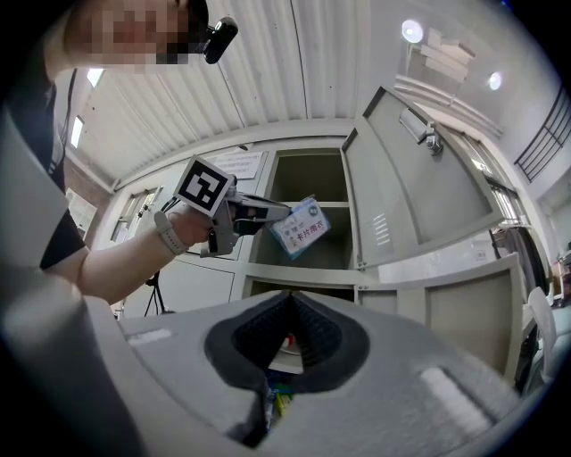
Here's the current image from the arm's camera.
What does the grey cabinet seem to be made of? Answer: The cabinet seems to be made of metal.
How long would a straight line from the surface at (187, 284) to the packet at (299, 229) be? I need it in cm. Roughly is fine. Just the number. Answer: 34
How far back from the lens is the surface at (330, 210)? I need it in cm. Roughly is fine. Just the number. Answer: 42
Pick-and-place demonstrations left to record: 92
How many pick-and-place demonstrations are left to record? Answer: There are 92 demonstrations left to record.
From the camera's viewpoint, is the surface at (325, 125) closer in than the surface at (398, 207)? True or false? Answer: False
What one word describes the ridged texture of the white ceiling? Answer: Corrugated
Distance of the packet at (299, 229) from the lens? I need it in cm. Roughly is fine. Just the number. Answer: 27
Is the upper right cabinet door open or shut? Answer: Open
